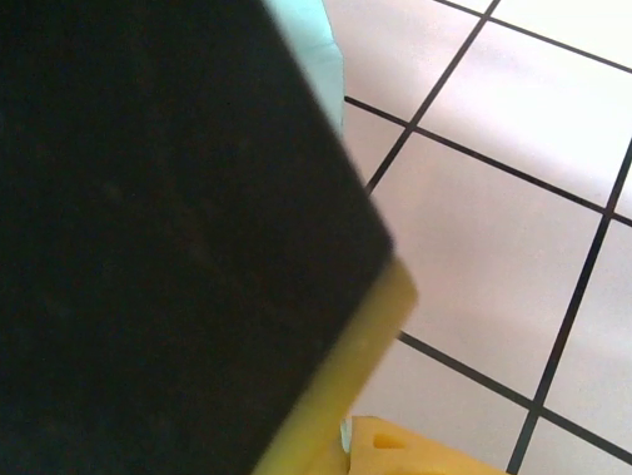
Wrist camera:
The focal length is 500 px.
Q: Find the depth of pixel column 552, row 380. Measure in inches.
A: The estimated depth of pixel column 552, row 380 from the camera is 7.1 in.
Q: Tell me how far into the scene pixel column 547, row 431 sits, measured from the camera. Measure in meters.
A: Pixel column 547, row 431 lies at roughly 0.170 m from the camera.
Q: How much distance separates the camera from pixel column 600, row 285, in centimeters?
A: Pixel column 600, row 285 is at a depth of 20.0 cm.
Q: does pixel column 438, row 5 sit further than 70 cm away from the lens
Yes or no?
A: no
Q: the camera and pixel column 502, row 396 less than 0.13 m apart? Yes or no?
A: no
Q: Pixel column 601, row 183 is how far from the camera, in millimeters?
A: From where the picture was taken, pixel column 601, row 183 is about 227 mm away.
